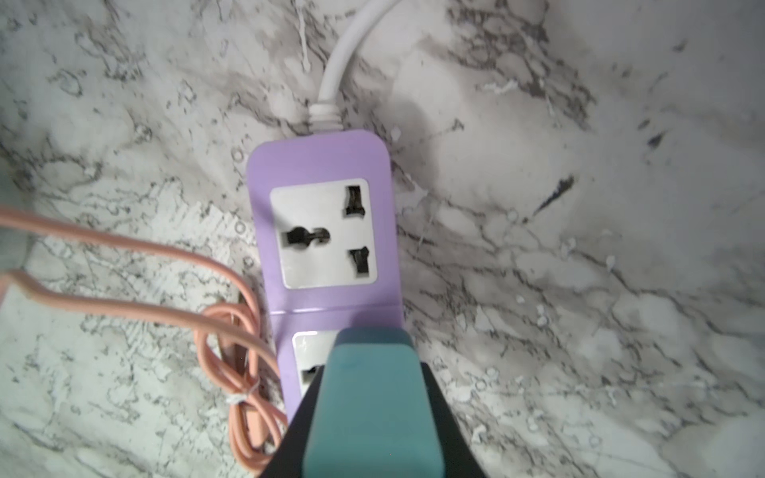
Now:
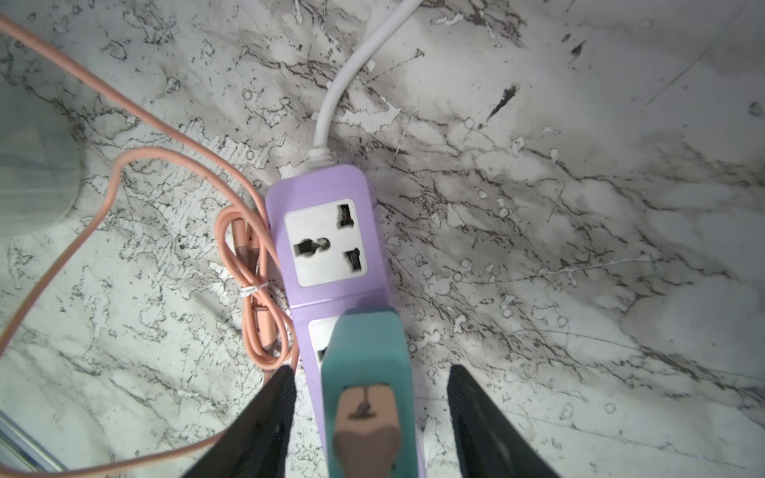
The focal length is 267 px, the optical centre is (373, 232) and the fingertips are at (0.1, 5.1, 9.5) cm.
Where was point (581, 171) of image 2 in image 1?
[640, 284]
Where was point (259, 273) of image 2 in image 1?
[249, 371]
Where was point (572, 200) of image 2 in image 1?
[624, 315]
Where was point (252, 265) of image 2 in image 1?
[240, 359]
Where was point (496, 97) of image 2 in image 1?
[548, 188]
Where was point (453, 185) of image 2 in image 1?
[486, 285]
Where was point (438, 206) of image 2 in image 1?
[466, 307]
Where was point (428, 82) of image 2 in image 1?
[466, 162]
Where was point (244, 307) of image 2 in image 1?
[230, 411]
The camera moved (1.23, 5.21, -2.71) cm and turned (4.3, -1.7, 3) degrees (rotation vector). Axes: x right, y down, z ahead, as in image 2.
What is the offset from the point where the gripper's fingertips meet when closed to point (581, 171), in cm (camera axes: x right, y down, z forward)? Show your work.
Match in image 1: (640, 284)
Lens distortion: small
Corrected for the turn = (640, 284) rotated by (-4.3, 1.7, -3) degrees = (664, 292)
Parallax in y = 292 − 171 = 121 px
Pixels from centre = 292 − 232 = 60 px
Depth = (focal length × move down − pixels from centre × move ahead) ÷ parallax = (267 × 5.21 − 60 × (-2.71)) ÷ 121 = (1391.07 − (-162.6)) ÷ 121 = 1553.67 ÷ 121 = 12.8 cm
Right of the camera ≈ 10.0 cm
Down from the camera ≈ -2.7 cm
Offset = (right, down, depth) − fingertips = (10.0, -2.7, 12.8) − (0.1, 5.1, 9.5) = (9.9, -7.8, 3.3) cm
If I closed now, would that point be between the fingertips? no
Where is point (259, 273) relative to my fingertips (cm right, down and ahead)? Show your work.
Match in image 1: (249, 371)
Lens distortion: small
Corrected for the turn = (249, 371) rotated by (-4.3, 1.7, -3) degrees = (261, 402)
Parallax in y = 402 − 273 = 129 px
Pixels from centre = 402 − 232 = 170 px
Depth = (focal length × move down − pixels from centre × move ahead) ÷ parallax = (267 × 5.21 − 170 × (-2.71)) ÷ 129 = (1391.07 − (-460.7)) ÷ 129 = 1851.77 ÷ 129 = 14.4 cm
Right of the camera = (x − centre x) × depth ÷ focal length = (259 − 373) × 14.4 ÷ 267 = -6.1 cm
Down from the camera = (y − centre y) × depth ÷ focal length = (273 − 232) × 14.4 ÷ 267 = 2.2 cm
Offset = (right, down, depth) − fingertips = (-6.1, 2.2, 14.4) − (0.1, 5.1, 9.5) = (-6.2, -2.9, 4.9) cm
If I closed now, would that point be between the fingertips? no
